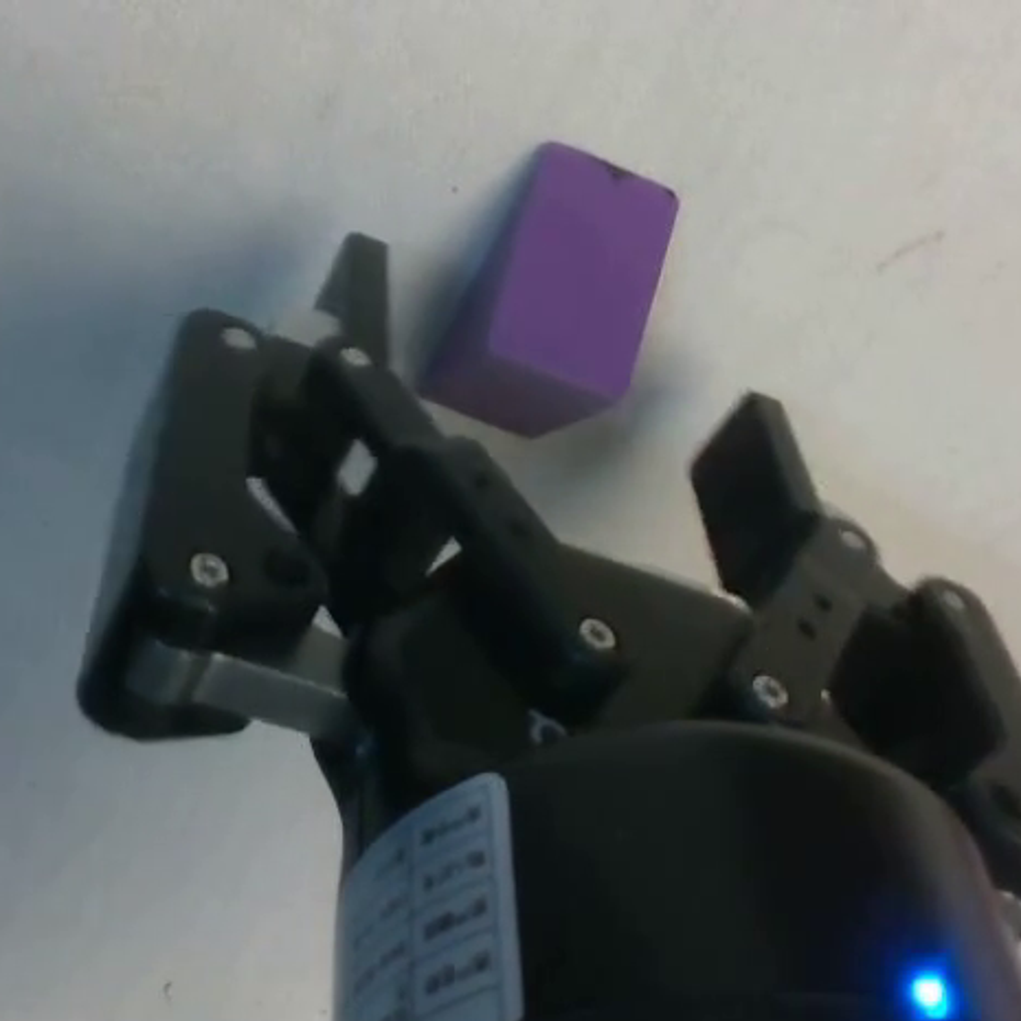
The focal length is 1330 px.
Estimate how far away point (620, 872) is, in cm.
10.8
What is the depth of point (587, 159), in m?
0.248
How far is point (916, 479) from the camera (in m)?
0.294
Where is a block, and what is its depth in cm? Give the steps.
Location: (536, 352)
Opposite edges: (505, 426), (623, 171)
Apparent span = sqrt((623 - 505)^2 + (426 - 171)^2) = 281 px
Physical span ≈ 5.5 cm
Depth = focal length * physical span / apparent span = 1330 * 5.5 / 281 = 26.0 cm
